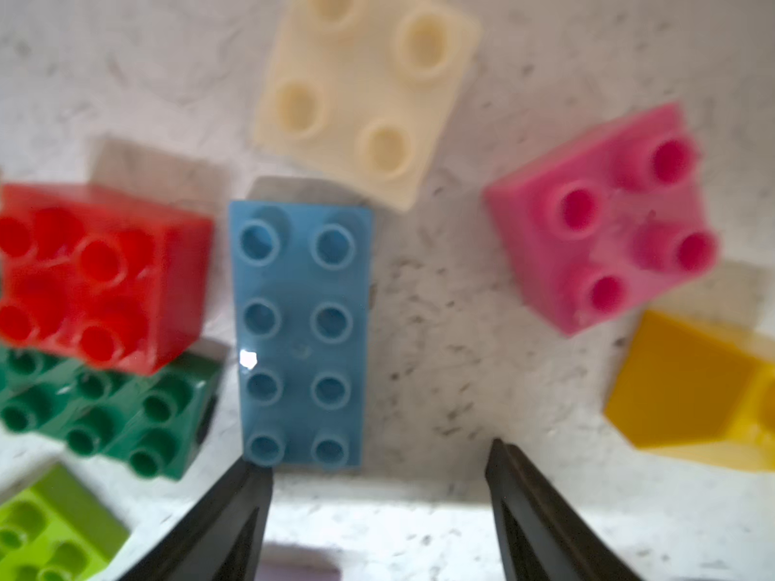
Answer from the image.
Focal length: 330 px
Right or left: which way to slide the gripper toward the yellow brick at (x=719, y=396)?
Right.
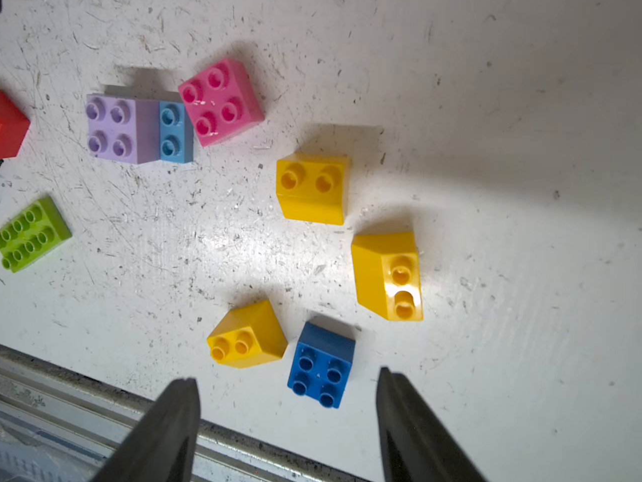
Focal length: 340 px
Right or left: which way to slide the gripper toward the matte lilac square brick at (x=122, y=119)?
Left.
